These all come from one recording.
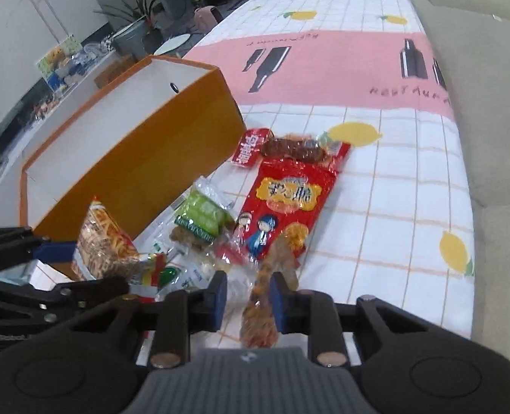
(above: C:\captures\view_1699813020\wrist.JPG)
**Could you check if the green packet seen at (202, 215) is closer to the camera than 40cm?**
yes

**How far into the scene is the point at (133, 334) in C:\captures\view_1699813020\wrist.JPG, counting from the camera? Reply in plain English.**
Looks like 7.0cm.

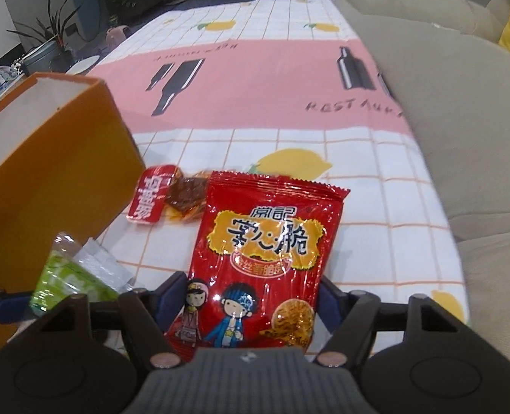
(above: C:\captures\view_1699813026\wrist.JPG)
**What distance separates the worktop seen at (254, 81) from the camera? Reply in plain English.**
Roughly 36.6cm.

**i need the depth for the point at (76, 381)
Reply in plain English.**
It's 4.2cm away.

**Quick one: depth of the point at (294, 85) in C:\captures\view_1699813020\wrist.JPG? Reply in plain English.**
About 42.7cm.

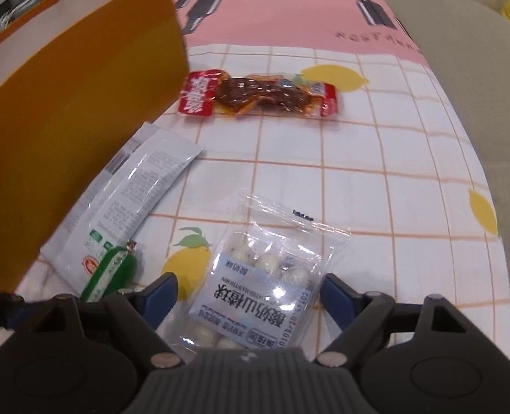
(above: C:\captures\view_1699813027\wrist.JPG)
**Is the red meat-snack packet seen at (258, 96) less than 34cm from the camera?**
yes

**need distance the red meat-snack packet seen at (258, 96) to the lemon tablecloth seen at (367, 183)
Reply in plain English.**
approx 11.0cm

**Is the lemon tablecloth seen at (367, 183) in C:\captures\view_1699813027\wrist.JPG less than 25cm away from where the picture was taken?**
yes

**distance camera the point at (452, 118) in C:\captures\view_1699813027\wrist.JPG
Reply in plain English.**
22.2cm from the camera.

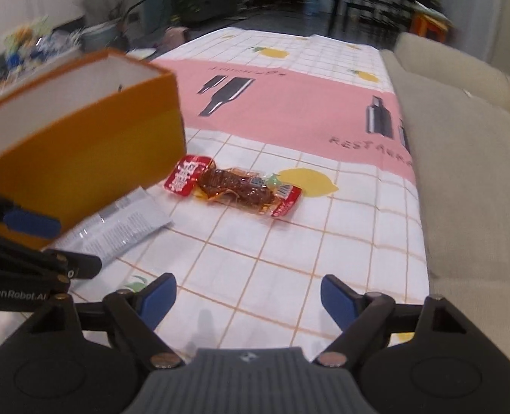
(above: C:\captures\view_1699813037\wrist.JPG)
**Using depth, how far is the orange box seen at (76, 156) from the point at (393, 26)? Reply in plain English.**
393.3cm or so.

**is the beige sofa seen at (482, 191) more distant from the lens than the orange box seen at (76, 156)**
yes

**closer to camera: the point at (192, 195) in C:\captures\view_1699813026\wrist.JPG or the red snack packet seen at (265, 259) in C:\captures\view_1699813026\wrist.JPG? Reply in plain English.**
the red snack packet seen at (265, 259) in C:\captures\view_1699813026\wrist.JPG

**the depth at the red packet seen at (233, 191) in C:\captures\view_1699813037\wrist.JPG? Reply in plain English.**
Roughly 27.8cm from the viewpoint.

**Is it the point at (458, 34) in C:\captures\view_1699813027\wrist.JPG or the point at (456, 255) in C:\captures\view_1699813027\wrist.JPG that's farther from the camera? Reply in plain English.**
Farther: the point at (458, 34) in C:\captures\view_1699813027\wrist.JPG

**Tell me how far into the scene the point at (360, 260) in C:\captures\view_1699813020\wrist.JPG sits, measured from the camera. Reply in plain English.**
24.2cm.

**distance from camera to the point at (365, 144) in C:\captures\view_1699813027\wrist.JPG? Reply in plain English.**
About 20.8cm.

